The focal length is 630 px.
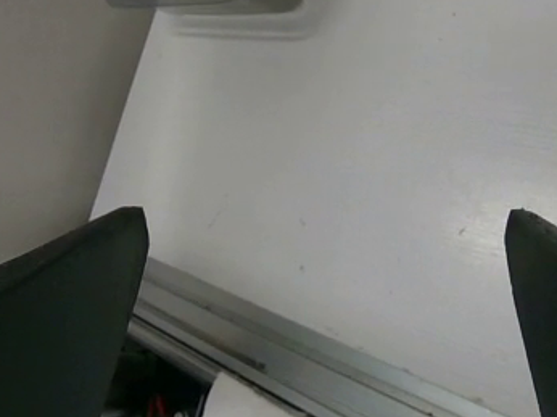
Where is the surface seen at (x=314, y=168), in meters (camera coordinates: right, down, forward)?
(0.033, -0.037, 0.570)

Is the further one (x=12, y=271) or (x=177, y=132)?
(x=177, y=132)

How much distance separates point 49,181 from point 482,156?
2.026 ft

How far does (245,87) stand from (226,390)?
301 millimetres

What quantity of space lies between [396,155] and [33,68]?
1.776ft

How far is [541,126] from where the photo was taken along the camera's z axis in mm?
414

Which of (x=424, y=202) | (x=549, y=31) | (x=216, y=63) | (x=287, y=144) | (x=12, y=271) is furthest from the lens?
(x=216, y=63)

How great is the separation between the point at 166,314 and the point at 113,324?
0.57 meters

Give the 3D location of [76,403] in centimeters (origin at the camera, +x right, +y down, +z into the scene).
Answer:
(-3.5, 3.4, 12.0)

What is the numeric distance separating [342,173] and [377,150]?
0.132ft

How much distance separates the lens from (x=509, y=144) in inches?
16.91

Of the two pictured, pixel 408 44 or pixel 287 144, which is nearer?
pixel 408 44

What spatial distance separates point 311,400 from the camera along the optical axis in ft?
1.72

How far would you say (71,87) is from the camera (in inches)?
33.95

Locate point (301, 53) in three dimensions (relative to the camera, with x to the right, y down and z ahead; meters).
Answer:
(0.023, -0.152, 0.613)

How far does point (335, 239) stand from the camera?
535mm

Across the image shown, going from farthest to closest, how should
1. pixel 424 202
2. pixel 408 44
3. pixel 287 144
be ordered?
pixel 287 144 > pixel 408 44 > pixel 424 202

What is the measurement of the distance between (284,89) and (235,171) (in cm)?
9.8

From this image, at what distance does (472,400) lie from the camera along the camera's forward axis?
41.9cm

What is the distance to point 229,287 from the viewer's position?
62.3cm

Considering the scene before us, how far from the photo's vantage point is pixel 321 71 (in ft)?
1.93

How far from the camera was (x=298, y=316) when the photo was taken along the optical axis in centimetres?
54.9
